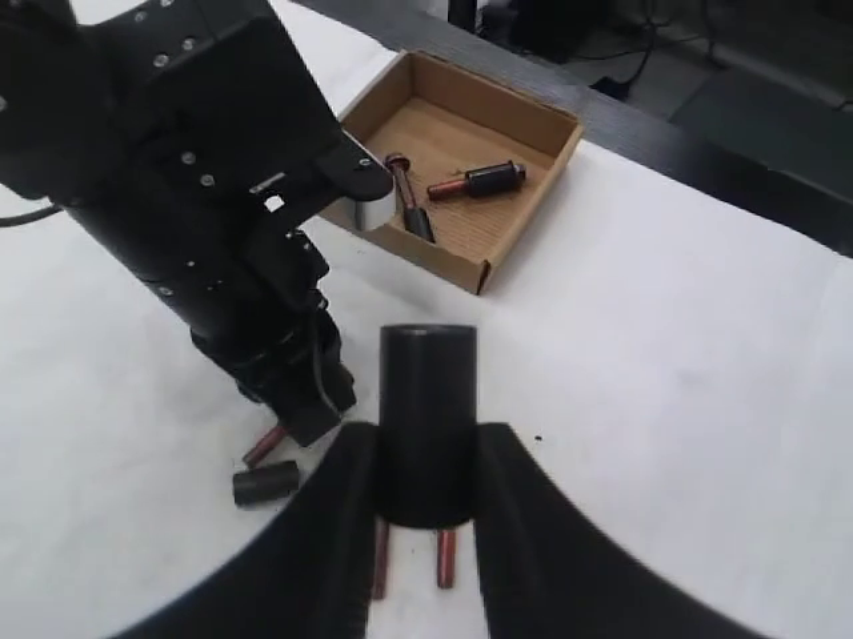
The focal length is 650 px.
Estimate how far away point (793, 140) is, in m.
1.005
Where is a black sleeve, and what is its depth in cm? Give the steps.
Location: (428, 386)
Edges: (422, 529), (432, 324)
Apparent span = √((432 - 422)² + (529 - 324)²) = 205 px
Real span ≈ 3.5 cm
Distance from the camera = focal length · real span / apparent span = 650 · 3.5 / 205 = 11.1 cm
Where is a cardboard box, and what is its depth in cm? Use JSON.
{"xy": [441, 133], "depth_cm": 52.1}
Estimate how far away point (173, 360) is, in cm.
39.8
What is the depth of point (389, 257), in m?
0.453
